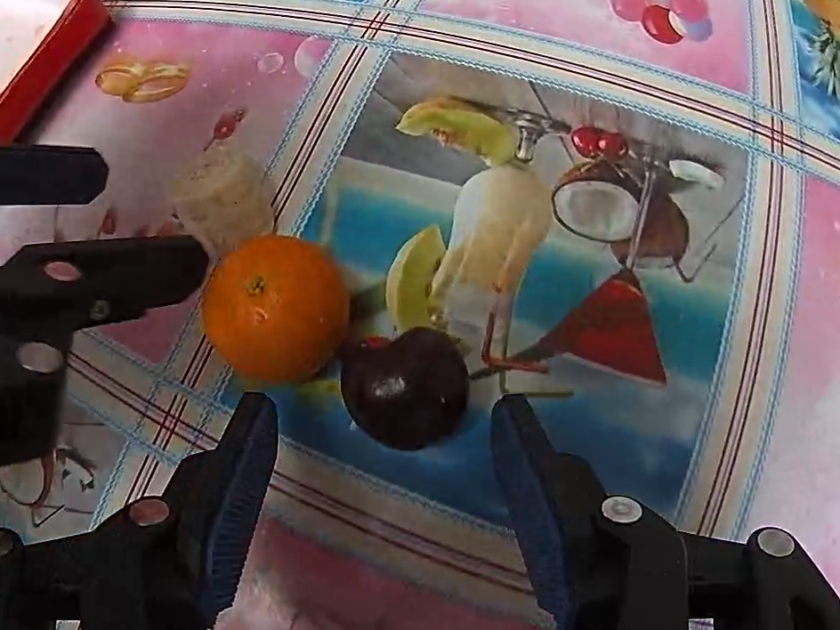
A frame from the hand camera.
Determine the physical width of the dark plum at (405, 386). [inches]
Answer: Something like 1.1 inches.
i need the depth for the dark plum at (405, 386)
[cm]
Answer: The camera is 11.5 centimetres from the dark plum at (405, 386).
